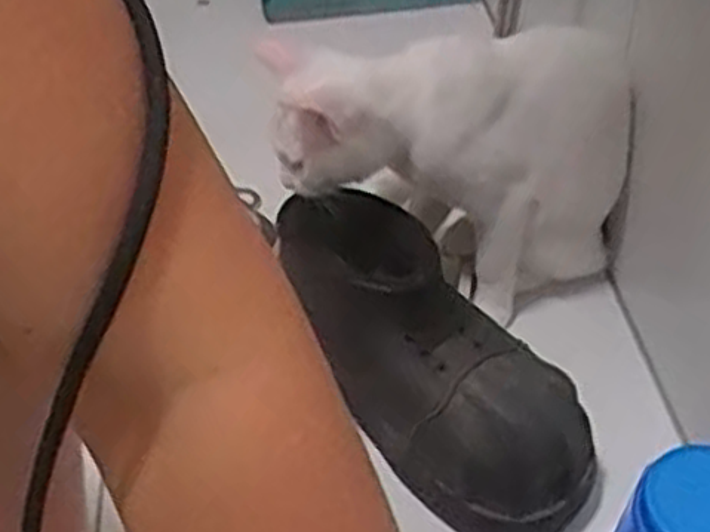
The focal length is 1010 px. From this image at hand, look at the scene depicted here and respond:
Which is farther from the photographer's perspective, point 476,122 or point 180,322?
point 476,122

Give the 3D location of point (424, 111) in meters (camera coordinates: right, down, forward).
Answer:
(0.044, -0.096, 0.633)

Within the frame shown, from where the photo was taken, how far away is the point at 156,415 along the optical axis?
253 millimetres

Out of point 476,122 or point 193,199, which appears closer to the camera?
point 193,199

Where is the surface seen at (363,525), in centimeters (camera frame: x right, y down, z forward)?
(0.2, 6.7, 26.3)

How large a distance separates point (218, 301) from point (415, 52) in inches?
16.30

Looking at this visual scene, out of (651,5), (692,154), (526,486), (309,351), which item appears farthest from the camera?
(692,154)

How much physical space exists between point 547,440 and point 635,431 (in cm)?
18.3

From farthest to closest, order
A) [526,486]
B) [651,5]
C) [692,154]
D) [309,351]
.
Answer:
[692,154], [651,5], [526,486], [309,351]

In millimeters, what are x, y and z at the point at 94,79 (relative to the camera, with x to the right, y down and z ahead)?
(-60, -43, 237)

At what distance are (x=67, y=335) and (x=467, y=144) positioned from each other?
0.42 meters

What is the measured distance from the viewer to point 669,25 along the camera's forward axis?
27.55 inches

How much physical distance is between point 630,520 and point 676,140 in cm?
36.3

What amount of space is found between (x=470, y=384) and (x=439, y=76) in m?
0.19

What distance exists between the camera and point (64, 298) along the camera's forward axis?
0.24 meters

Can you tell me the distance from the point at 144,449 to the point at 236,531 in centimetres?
3.1

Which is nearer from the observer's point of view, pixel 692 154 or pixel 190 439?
pixel 190 439

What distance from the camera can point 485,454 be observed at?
60.2cm

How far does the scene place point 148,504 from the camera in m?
0.26

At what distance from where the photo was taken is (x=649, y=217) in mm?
875

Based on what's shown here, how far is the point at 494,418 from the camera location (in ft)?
1.97

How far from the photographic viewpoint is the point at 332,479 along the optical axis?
10.29 inches

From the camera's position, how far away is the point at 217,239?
0.841 feet
